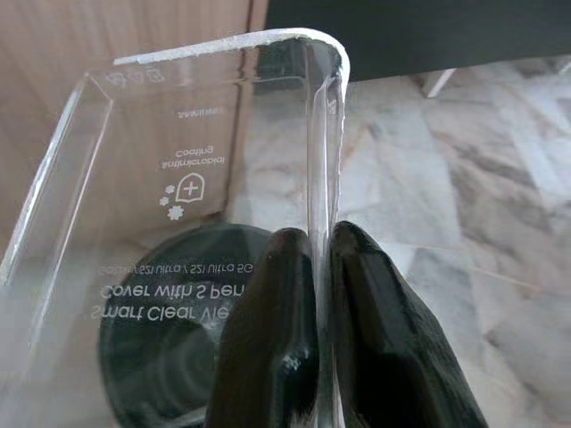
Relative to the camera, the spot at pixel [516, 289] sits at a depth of 936 millimetres.
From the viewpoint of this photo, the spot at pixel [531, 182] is 1145 millimetres away.
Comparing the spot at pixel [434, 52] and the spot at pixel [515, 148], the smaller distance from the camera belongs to the spot at pixel [434, 52].
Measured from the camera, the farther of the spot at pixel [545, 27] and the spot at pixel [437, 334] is the spot at pixel [545, 27].
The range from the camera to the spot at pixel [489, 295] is 909 millimetres.
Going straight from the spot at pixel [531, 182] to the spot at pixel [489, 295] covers 469 millimetres.
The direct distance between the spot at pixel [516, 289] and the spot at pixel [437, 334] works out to 1057 millimetres.
